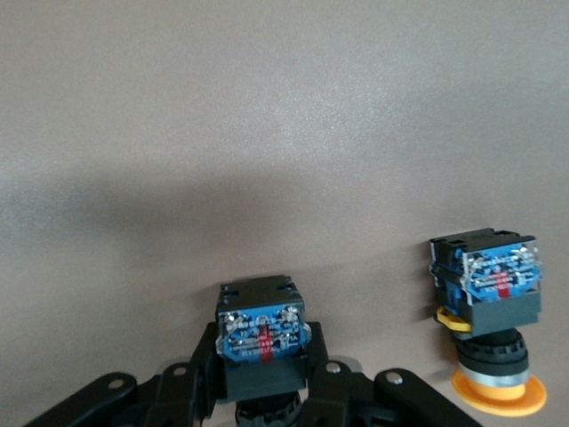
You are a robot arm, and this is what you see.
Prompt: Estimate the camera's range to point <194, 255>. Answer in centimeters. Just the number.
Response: 15.4

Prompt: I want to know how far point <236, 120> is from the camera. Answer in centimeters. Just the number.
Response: 14.7

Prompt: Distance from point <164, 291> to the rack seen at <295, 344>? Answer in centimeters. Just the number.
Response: no rack in view

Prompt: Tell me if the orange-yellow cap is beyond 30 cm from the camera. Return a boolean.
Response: false

